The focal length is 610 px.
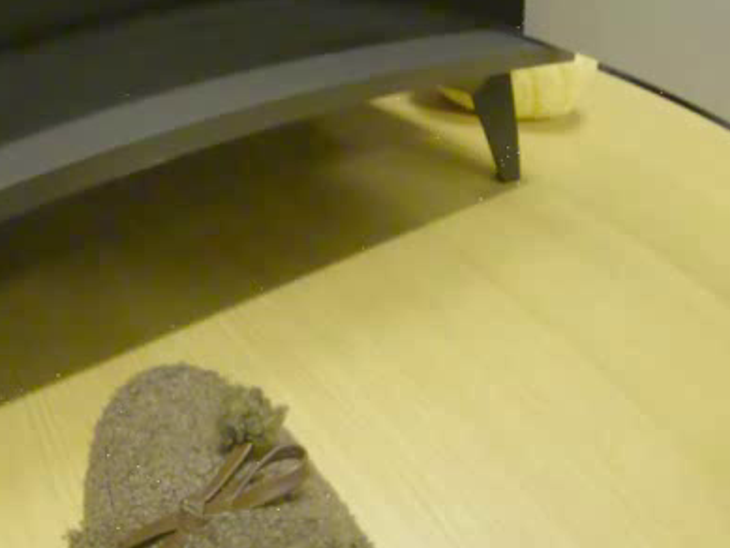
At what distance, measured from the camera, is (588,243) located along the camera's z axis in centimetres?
35.5

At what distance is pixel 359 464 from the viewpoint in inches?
8.34

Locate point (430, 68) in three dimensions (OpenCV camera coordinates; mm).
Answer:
(37, -106, 265)

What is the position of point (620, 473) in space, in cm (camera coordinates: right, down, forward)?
(11.2, 8.3, 21.9)

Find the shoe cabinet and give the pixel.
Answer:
(53, 152)

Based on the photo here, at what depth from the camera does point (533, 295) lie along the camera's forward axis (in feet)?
1.002

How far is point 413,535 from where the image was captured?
7.46 inches

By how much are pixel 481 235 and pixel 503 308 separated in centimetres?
6.8

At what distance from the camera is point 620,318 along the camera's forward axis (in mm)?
300

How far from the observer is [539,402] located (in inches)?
9.65

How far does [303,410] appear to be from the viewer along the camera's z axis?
9.07 inches

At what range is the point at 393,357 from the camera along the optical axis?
10.10 inches
